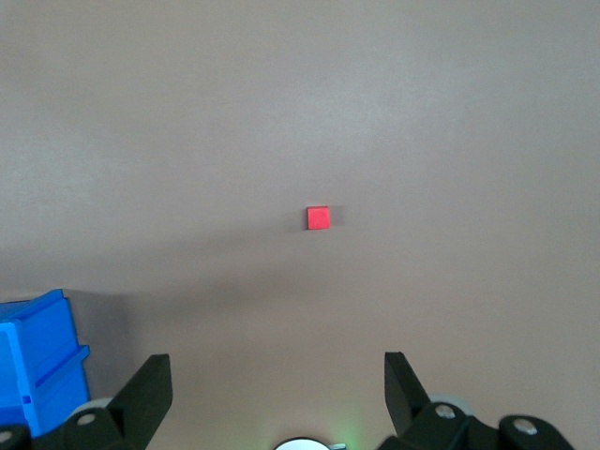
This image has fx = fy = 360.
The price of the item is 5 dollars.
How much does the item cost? The item costs 5 dollars.
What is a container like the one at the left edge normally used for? It is normally used for holding or storing things.
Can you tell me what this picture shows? A small red cube sits on a plain greyish surface, with a blue bin at the left and black gripper fingers at the bottom.
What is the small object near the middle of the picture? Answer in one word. Cube
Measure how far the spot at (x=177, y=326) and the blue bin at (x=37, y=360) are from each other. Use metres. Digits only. 0.217
